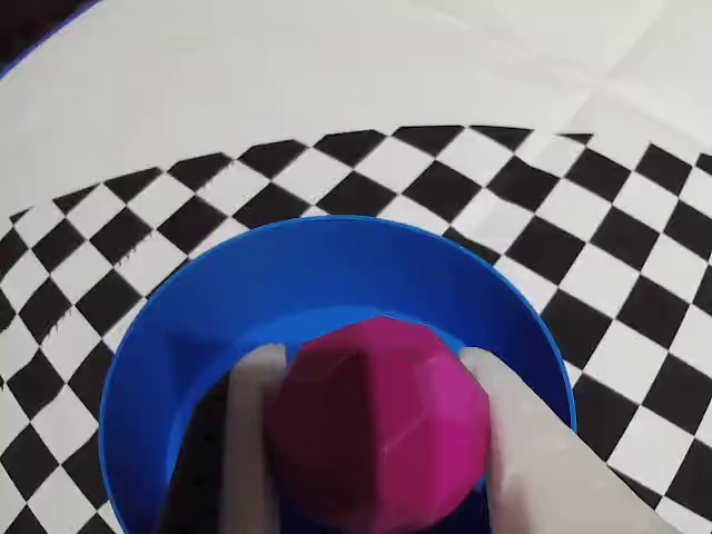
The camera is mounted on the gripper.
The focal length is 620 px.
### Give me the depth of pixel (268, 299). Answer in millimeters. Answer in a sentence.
Along the camera's viewing axis, pixel (268, 299) is 168mm out.

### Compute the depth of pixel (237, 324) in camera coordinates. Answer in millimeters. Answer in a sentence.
From where the picture was taken, pixel (237, 324) is about 168mm away.

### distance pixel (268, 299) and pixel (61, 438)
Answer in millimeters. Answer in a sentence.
The vector from pixel (268, 299) to pixel (61, 438) has a length of 84mm.

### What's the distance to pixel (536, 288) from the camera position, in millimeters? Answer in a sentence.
Along the camera's viewing axis, pixel (536, 288) is 181mm out.

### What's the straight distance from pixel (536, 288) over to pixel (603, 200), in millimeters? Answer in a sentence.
As the crow flies, pixel (536, 288) to pixel (603, 200) is 45mm.

